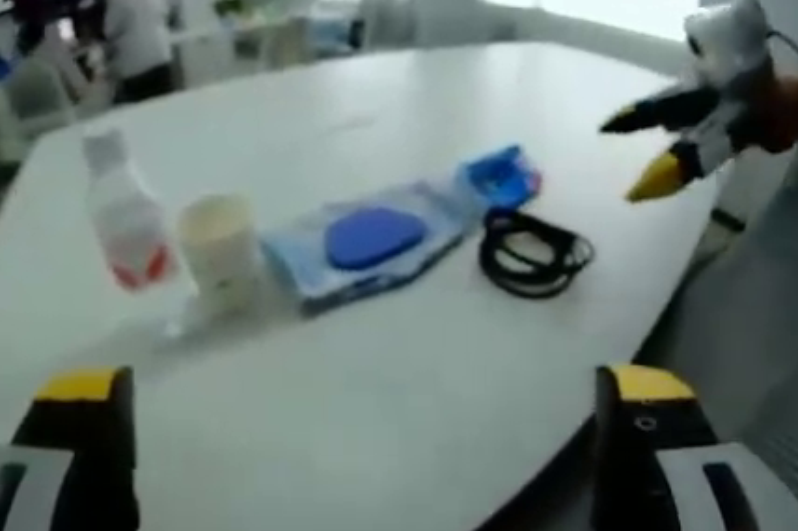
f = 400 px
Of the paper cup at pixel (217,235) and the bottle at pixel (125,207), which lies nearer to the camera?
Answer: That would be the bottle.
